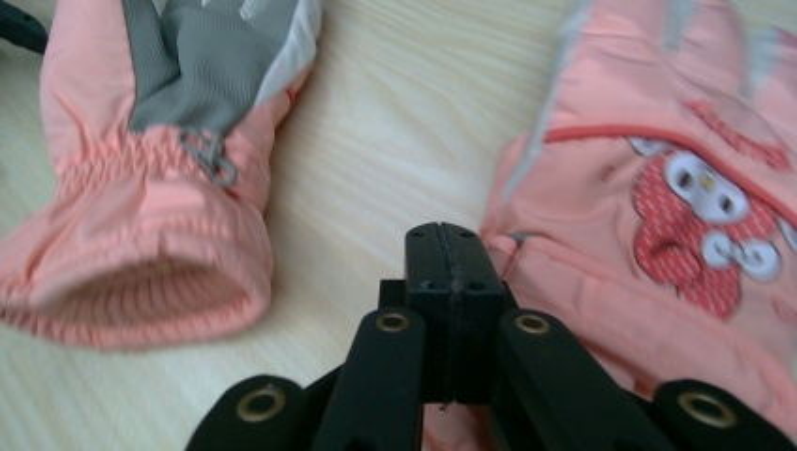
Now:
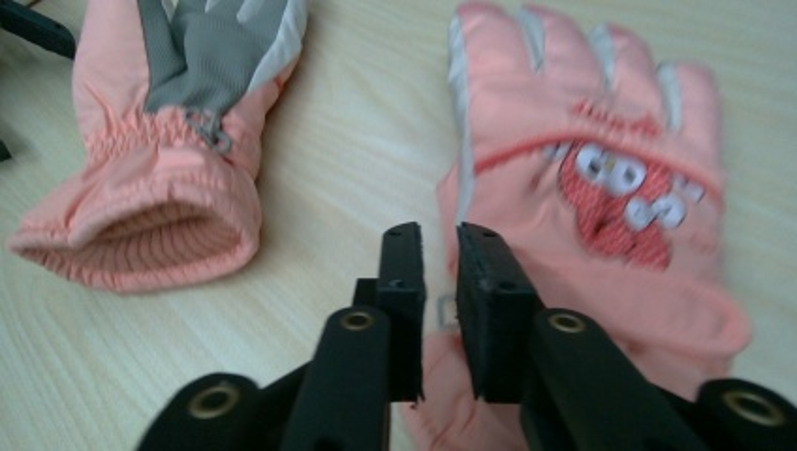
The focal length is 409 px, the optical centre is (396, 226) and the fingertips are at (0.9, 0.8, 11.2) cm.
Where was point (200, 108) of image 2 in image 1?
[197, 127]
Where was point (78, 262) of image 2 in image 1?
[46, 316]
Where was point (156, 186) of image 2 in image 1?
[144, 238]
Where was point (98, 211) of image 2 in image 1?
[68, 266]
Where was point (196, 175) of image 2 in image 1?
[194, 221]
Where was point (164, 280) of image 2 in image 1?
[153, 337]
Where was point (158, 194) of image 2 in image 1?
[146, 249]
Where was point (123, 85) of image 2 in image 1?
[102, 96]
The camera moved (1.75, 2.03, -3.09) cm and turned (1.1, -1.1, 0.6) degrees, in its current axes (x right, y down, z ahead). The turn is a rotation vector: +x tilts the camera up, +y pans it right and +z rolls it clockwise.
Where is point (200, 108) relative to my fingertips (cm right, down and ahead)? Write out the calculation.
Match in image 1: (197, 127)
Lens distortion: small
Corrected for the turn = (197, 127) rotated by (-1.1, 1.1, -0.6) degrees = (206, 138)
Parallax in y = 138 − 108 = 30 px
Pixels from centre = 138 − 226 = -88 px
Depth = (focal length × move down − pixels from centre × move ahead) ÷ parallax = (409 × 2.03 − (-88) × (-3.09)) ÷ 30 = (830.27 − 271.92) ÷ 30 = 558.35 ÷ 30 = 18.6 cm
Right of the camera = (x − centre x) × depth ÷ focal length = (200 − 396) × 18.6 ÷ 409 = -8.9 cm
Down from the camera = (y − centre y) × depth ÷ focal length = (108 − 226) × 18.6 ÷ 409 = -5.4 cm
Offset = (right, down, depth) − fingertips = (-8.9, -5.4, 18.6) − (0.9, 0.8, 11.2) = (-9.8, -6.2, 7.4) cm
If I closed now, would that point be between the fingertips? no
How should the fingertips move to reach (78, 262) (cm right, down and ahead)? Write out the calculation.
Match in image 1: (46, 316)
Lens distortion: small
Corrected for the turn = (46, 316) rotated by (-1.1, 1.1, -0.6) degrees = (59, 326)
Parallax in y = 326 − 262 = 64 px
Pixels from centre = 326 − 226 = 100 px
Depth = (focal length × move down − pixels from centre × move ahead) ÷ parallax = (409 × 2.03 − 100 × (-3.09)) ÷ 64 = (830.27 − (-309)) ÷ 64 = 1139.27 ÷ 64 = 17.8 cm
Right of the camera ≈ -14.0 cm
Down from the camera ≈ 1.6 cm
Offset = (right, down, depth) − fingertips = (-14.0, 1.6, 17.8) − (0.9, 0.8, 11.2) = (-14.9, 0.8, 6.6) cm
If I closed now, would that point be between the fingertips? no
